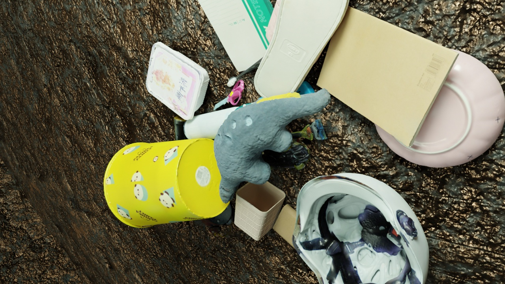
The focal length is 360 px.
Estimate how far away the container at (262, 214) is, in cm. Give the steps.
Opposite edges: (258, 184), (258, 240)
Real span ~ 13.3 cm
Apparent span = 240 - 184 = 56 px
Depth = focal length * real span / apparent span = 360 * 13.3 / 56 = 85.5 cm
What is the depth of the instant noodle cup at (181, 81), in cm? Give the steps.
Opposite edges: (148, 63), (203, 100)
Real span ~ 16.2 cm
Apparent span = sqrt((203 - 148)**2 + (100 - 63)**2) = 66 px
Depth = focal length * real span / apparent span = 360 * 16.2 / 66 = 88.4 cm
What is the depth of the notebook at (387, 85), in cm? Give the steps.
Opposite edges: (328, 45), (434, 100)
Real span ~ 18.8 cm
Apparent span = sqrt((434 - 328)**2 + (100 - 45)**2) = 119 px
Depth = focal length * real span / apparent span = 360 * 18.8 / 119 = 56.9 cm
